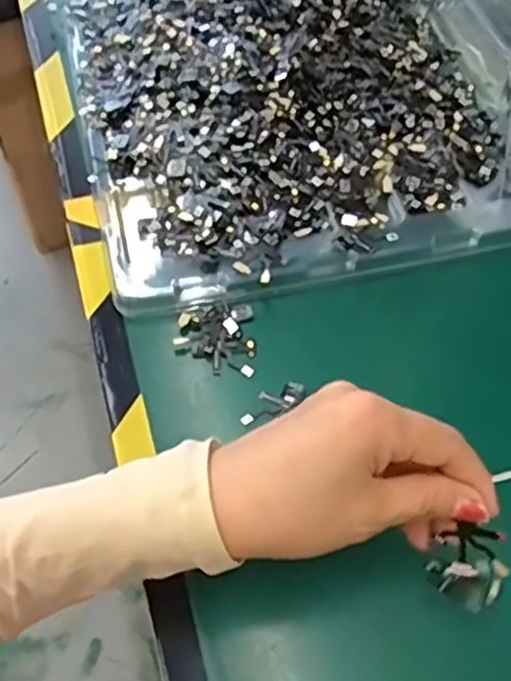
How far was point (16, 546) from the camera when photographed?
0.257 metres

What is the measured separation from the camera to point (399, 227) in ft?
1.403

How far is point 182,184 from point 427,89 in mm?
186

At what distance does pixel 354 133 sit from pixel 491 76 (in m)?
0.131

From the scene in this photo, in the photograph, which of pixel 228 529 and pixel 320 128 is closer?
pixel 228 529

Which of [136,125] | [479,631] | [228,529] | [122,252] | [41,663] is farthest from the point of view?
[41,663]

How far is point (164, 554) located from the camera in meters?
0.250

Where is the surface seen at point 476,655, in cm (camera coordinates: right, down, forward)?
(10.0, 14.2, 30.3)

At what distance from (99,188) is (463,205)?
22.7cm

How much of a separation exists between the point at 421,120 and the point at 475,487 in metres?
0.284

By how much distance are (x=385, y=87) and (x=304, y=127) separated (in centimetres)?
6.8

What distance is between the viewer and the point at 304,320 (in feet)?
1.394

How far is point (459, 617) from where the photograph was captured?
31.0 centimetres

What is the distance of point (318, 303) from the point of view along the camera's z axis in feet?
1.387

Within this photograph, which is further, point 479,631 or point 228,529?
point 479,631

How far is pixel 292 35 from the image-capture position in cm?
51.8

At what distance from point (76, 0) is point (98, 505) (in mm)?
453

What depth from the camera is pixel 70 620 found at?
41.04 inches

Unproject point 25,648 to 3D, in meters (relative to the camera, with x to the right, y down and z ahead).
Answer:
(-0.348, 0.466, 1.016)

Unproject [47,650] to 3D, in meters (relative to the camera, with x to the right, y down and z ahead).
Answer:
(-0.315, 0.470, 1.017)

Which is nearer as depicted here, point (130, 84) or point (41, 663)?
point (130, 84)

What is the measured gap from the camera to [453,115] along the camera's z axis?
47.9cm

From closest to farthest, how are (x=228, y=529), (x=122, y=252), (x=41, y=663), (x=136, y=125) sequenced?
(x=228, y=529), (x=122, y=252), (x=136, y=125), (x=41, y=663)
